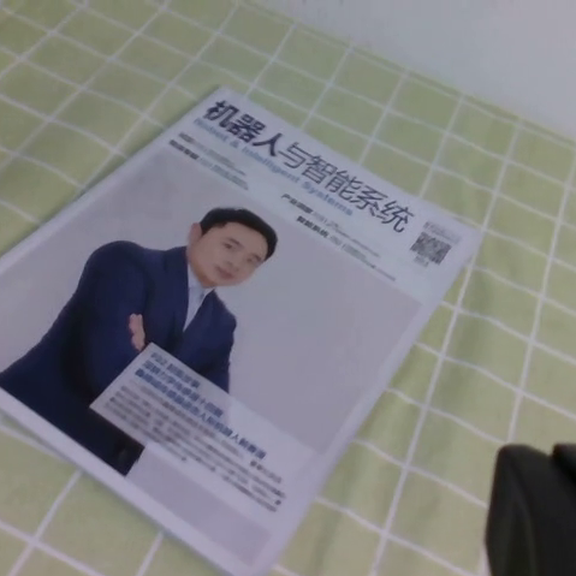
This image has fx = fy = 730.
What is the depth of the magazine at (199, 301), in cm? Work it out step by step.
Real size ≈ 21.4 cm
Opposite edges: (62, 210), (366, 413)
Size in pixels = √((366 − 62)² + (413 − 210)²) = 366 px
Depth = focal length × real size / size in pixels = 730 × 21.4 / 366 = 42.7 cm
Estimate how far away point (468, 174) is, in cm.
52.6
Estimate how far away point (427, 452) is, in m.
0.389
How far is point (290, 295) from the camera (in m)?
0.433
